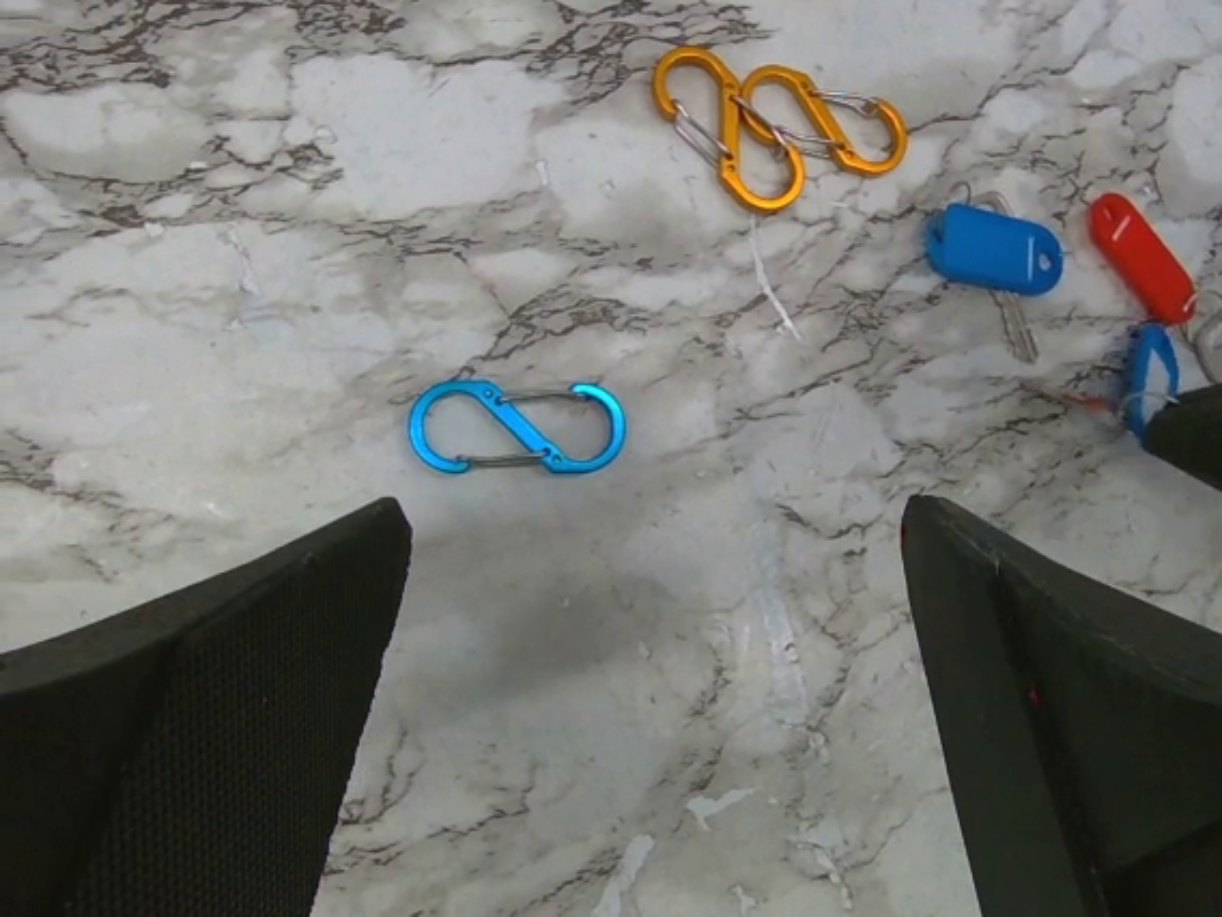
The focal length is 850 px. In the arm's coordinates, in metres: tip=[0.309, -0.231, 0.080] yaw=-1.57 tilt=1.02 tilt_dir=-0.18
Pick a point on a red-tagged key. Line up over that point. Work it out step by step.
Red-tagged key: at (1121, 229)
Going straight down, the gripper lands at: (592, 516)
Error right in the picture ≈ 0.164 m
Error up in the picture ≈ 0.087 m
Picture right, in the arm's axes = (cos(yaw), sin(yaw)) = (cos(-1.57), sin(-1.57)) = (0.001, -1.000)
Picture up, in the arm's axes = (-sin(yaw), cos(yaw)) = (1.000, 0.001)
Move = error right · picture right + error up · picture up = 0.164 · (0.001, -1.000) + 0.087 · (1.000, 0.001) = (0.087, -0.164) m
Target = tip + move = (0.309, -0.231) + (0.087, -0.164) = (0.396, -0.395) m
Length of the move = √(0.087² + (-0.164)²) = 0.186 m
Lined up already (within 0.02 m)? 0.186 ≥ 0.02, so no
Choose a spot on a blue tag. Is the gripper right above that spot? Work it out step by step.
Blue tag: at (977, 248)
Going straight down, the gripper lands at: (592, 516)
Error right in the picture ≈ 0.110 m
Error up in the picture ≈ 0.076 m
Picture right, in the arm's axes = (cos(yaw), sin(yaw)) = (cos(-1.57), sin(-1.57)) = (0.001, -1.000)
Picture up, in the arm's axes = (-sin(yaw), cos(yaw)) = (1.000, 0.001)
Move = error right · picture right + error up · picture up = 0.110 · (0.001, -1.000) + 0.076 · (1.000, 0.001) = (0.076, -0.110) m
Target = tip + move = (0.309, -0.231) + (0.076, -0.110) = (0.385, -0.341) m
Length of the move = √(0.076² + (-0.110)²) = 0.134 m
Lined up (within 0.02 m)? 0.134 ≥ 0.02, so no
